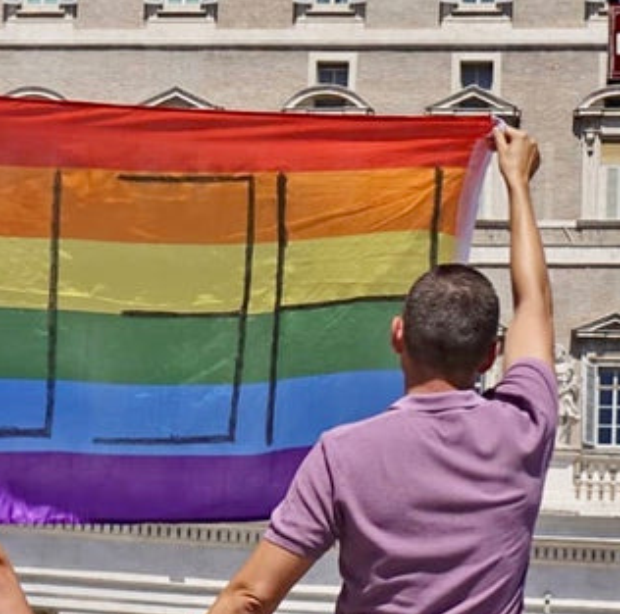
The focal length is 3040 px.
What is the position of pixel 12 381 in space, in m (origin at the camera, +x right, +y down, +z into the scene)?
(-1.14, 0.29, 11.68)

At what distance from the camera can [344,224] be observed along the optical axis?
467 inches

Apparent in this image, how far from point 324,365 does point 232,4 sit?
4987 cm

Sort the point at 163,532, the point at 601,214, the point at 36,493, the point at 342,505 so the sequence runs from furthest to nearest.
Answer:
the point at 601,214
the point at 163,532
the point at 36,493
the point at 342,505

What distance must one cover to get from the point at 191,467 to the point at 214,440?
0.46ft

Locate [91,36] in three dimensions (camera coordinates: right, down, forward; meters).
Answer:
(-4.41, -5.46, 61.40)

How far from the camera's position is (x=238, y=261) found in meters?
12.0

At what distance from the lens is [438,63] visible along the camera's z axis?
6056 centimetres

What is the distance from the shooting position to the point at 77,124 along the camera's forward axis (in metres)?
12.2

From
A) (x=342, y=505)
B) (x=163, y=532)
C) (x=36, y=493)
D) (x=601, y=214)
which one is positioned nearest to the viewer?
(x=342, y=505)

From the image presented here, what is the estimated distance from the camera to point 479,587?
8000 mm

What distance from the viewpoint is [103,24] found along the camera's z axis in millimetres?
61415

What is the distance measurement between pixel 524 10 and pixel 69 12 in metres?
9.18

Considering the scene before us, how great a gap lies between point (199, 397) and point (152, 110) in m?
1.14

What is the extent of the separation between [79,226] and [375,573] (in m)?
4.30

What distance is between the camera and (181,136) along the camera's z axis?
12074 millimetres

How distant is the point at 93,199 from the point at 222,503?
4.46 feet

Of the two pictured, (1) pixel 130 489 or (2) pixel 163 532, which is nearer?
(1) pixel 130 489

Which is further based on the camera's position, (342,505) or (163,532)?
(163,532)

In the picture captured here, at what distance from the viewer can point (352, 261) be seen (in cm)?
1181

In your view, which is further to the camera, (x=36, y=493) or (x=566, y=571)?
(x=566, y=571)

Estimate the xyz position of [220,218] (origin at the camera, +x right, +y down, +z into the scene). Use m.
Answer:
(-0.35, -0.35, 12.06)

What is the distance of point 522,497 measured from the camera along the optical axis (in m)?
8.17
